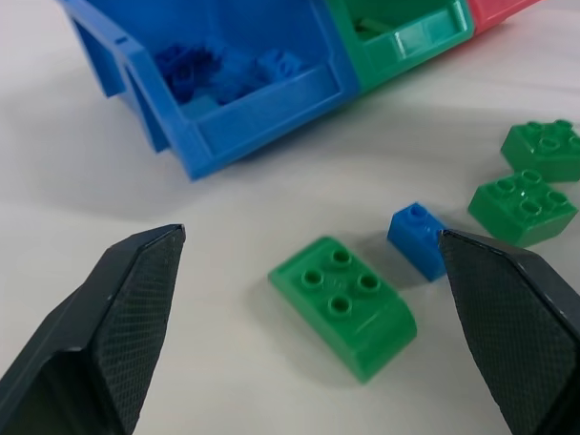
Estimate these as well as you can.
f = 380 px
<question>I need to know if the surface at [139, 246] is closer than 14 centimeters to the camera. Write 1 for yes and 0 for no.</question>
<answer>1</answer>
<question>Estimate the distance from the camera to the larger green block. Tell me briefly.</question>
<answer>Close to 15.2 centimeters.</answer>
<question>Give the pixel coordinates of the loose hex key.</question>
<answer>No loose hex key in view, so I can't say.</answer>
